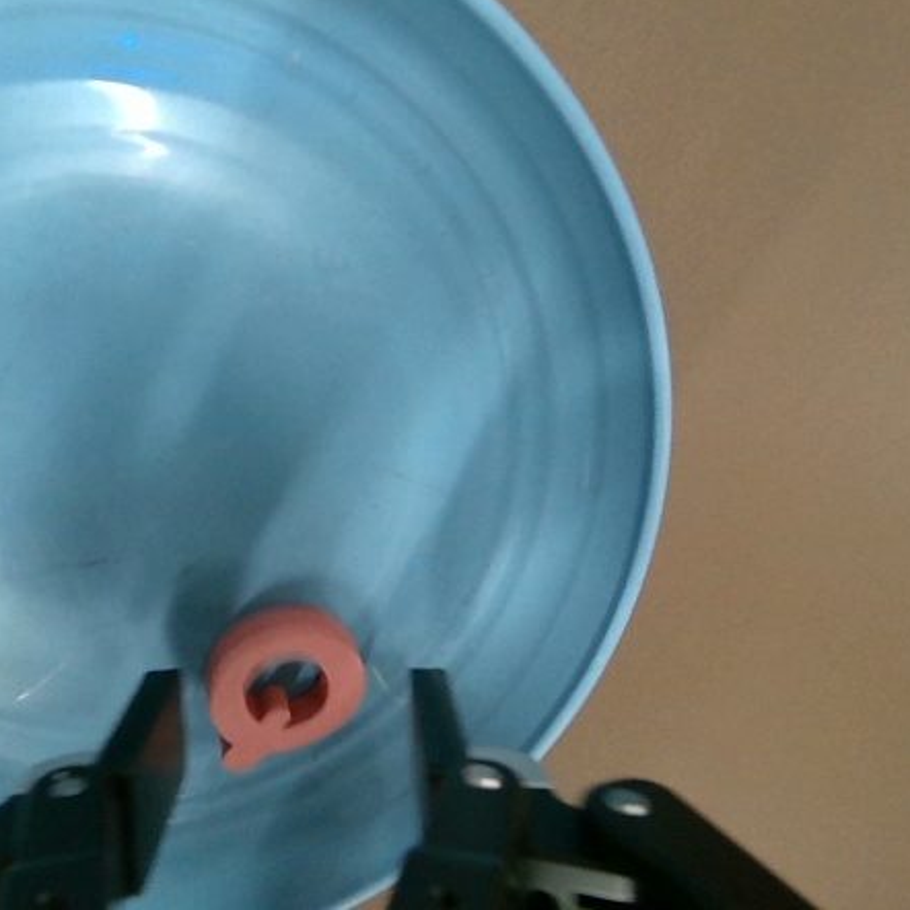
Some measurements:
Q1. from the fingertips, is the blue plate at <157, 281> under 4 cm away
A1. No.

